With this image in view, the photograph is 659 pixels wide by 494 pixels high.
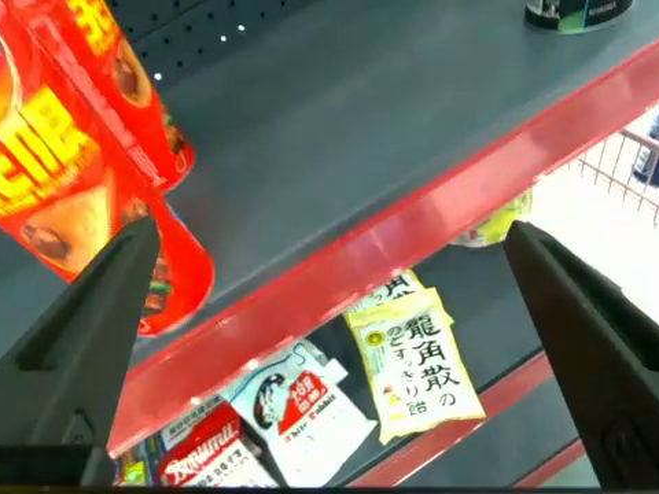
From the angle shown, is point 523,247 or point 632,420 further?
point 523,247

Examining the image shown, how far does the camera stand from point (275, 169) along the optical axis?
1.021 feet

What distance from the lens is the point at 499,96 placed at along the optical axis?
0.290 meters

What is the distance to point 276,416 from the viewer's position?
0.584 metres

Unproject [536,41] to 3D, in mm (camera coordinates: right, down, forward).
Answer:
(140, -139, 317)

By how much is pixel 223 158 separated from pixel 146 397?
179mm

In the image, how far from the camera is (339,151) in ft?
0.993

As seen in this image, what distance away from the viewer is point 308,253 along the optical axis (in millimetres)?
260

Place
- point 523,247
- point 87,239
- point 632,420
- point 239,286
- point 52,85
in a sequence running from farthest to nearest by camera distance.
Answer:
point 239,286 > point 87,239 > point 52,85 > point 523,247 > point 632,420

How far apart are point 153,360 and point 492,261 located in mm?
563

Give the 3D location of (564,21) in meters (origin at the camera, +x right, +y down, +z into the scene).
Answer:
(0.157, -0.151, 0.314)

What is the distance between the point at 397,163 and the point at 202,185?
0.468 ft

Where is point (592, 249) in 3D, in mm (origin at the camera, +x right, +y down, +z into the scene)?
(409, 4, 730)

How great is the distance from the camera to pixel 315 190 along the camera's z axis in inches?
11.19

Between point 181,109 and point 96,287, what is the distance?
0.359 metres

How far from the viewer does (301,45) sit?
0.427 metres

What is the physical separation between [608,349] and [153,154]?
0.993 ft

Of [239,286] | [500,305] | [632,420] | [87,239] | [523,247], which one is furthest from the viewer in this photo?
[500,305]

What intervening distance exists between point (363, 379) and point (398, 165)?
1.373ft

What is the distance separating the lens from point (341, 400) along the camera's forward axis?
59.1 cm

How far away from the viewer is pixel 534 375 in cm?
60.1

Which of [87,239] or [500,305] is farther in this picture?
[500,305]

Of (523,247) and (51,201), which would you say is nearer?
(523,247)
